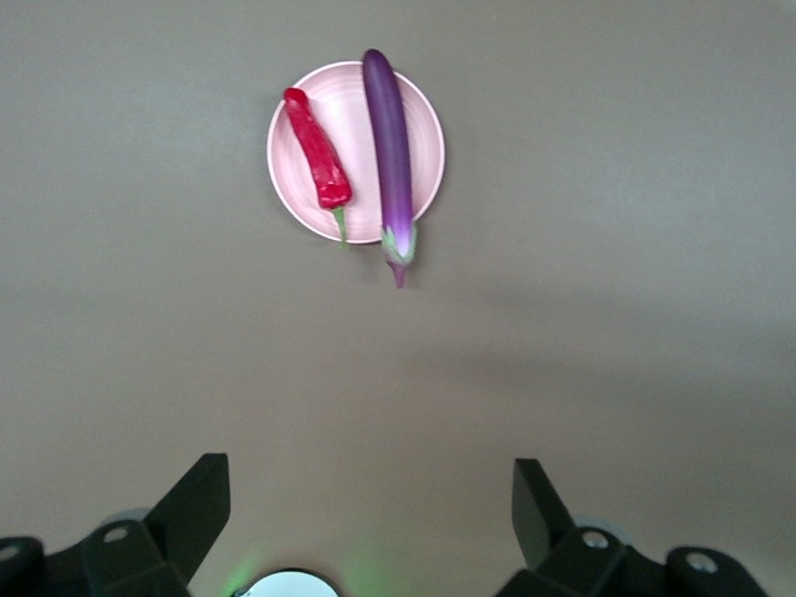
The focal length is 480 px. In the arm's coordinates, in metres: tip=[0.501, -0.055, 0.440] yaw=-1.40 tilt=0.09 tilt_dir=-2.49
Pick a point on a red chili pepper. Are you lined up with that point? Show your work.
Red chili pepper: pixel (330, 179)
Spot straight below the gripper: (378, 293)
Gap right in the image: about -0.049 m
Gap up in the image: about 0.135 m
Image right, in the arm's axes = (cos(yaw), sin(yaw)) = (cos(-1.40), sin(-1.40)) = (0.170, -0.985)
Image up, in the arm's axes = (-sin(yaw), cos(yaw)) = (0.985, 0.170)
Move = gap right * image right + gap up * image up = -0.049 * (0.170, -0.985) + 0.135 * (0.985, 0.170) = (0.125, 0.071) m
Target = tip + move = (0.501, -0.055) + (0.125, 0.071) = (0.626, 0.016) m
Distance to move = sqrt(0.125^2 + 0.071^2) = 0.144 m
Lined up (within 0.02 m)? 0.144 >= 0.02, so no
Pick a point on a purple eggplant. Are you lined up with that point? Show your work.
Purple eggplant: pixel (386, 105)
Spot straight below the gripper: (378, 293)
Gap right in the image: about 0.014 m
Gap up in the image: about 0.209 m
Image right, in the arm's axes = (cos(yaw), sin(yaw)) = (cos(-1.40), sin(-1.40)) = (0.170, -0.985)
Image up, in the arm's axes = (-sin(yaw), cos(yaw)) = (0.985, 0.170)
Move = gap right * image right + gap up * image up = 0.014 * (0.170, -0.985) + 0.209 * (0.985, 0.170) = (0.208, 0.022) m
Target = tip + move = (0.501, -0.055) + (0.208, 0.022) = (0.709, -0.033) m
Distance to move = sqrt(0.208^2 + 0.022^2) = 0.209 m
Lined up (within 0.02 m)? 0.209 >= 0.02, so no
